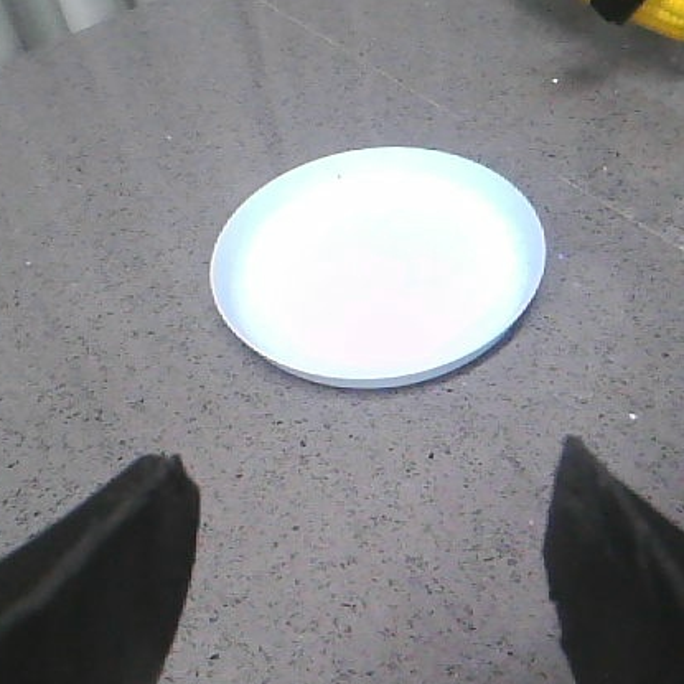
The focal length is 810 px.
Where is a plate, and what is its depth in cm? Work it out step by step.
Position in the image: (376, 267)
Endpoints: (211, 267), (544, 267)
Size in the image = 544 − 211 = 333 px
Real size ≈ 18.1 cm
Distance from the camera = focal length × real size / size in the image = 810 × 18.1 / 333 = 44.0 cm
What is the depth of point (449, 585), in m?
0.33
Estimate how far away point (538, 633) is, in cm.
31.7
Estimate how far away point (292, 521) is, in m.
0.36
